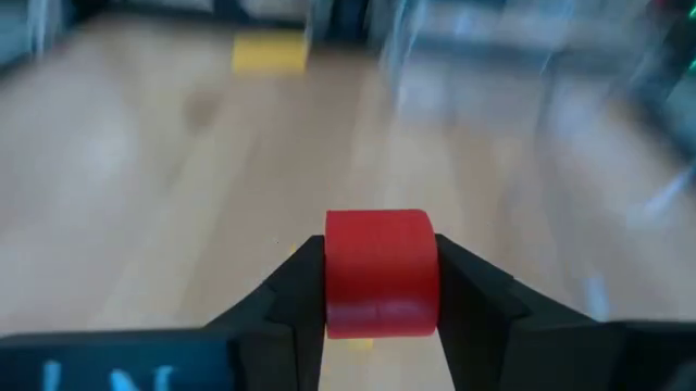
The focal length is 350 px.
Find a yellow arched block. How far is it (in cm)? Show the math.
Location: (269, 52)
Endpoints: (233, 52), (307, 52)
Size in pixels = 307 - 233 = 74 px
Physical size ≈ 9.3 cm
Depth = focal length * physical size / size in pixels = 350 * 9.3 / 74 = 44.0 cm
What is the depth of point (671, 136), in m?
0.379
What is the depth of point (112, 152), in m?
0.303
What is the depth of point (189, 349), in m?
0.033
